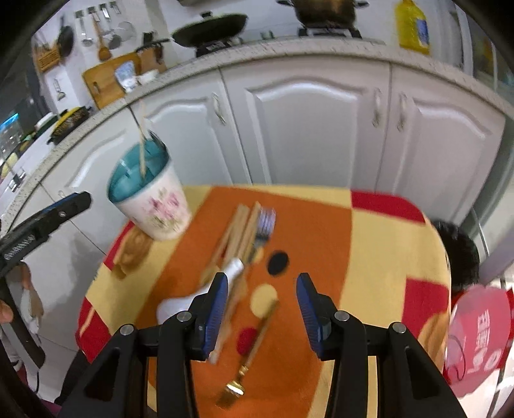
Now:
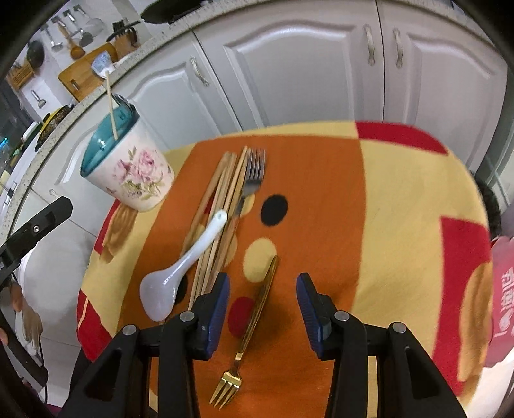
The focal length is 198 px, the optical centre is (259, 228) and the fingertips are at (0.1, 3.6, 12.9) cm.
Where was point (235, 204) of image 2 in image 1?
[247, 254]
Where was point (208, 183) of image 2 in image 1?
[224, 231]
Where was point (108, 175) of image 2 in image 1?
[138, 208]
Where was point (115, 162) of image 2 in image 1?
[146, 198]
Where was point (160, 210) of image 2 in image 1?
[178, 245]
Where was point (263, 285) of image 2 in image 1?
[265, 320]
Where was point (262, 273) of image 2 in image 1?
[266, 311]
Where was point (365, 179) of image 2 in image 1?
[351, 244]
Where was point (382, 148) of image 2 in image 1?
[369, 217]
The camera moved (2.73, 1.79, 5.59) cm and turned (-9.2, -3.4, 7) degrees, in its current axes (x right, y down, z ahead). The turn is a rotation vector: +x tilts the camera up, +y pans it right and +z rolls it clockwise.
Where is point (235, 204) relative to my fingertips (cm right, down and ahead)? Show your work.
In image 1: (247, 254)
Lens distortion: small
With the camera's turn undone = (247, 254) rotated by (9.2, 3.4, -7) degrees = (260, 223)
Parallax in x = 260 - 235 = 25 px
Pixels from centre = 260 - 259 = 1 px
Depth = (focal length * move right - pixels from centre * move ahead) / parallax = (198 * 2.73 - 1 * 5.59) / 25 = (540.54 - 5.59) / 25 = 534.95 / 25 = 21.4 cm
Right of the camera = (x - centre x) * depth / focal length = (235 - 259) * 21.4 / 198 = -2.6 cm
Down from the camera = (y - centre y) * depth / focal length = (204 - 228) * 21.4 / 198 = -2.6 cm
Offset = (right, down, depth) - fingertips = (-2.6, -2.6, 21.4) - (0.1, 3.6, 12.9) = (-2.7, -6.2, 8.5) cm
Between the fingers? no
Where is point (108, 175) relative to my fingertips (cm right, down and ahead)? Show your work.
In image 1: (138, 208)
Lens distortion: too large to triangulate
Estimated depth ~ 18.8 cm
Right of the camera ~ -18.7 cm
Down from the camera ~ -6.5 cm
Offset = (right, down, depth) - fingertips = (-18.7, -6.5, 18.8) - (0.1, 3.6, 12.9) = (-18.8, -10.1, 5.9) cm
Between the fingers? no
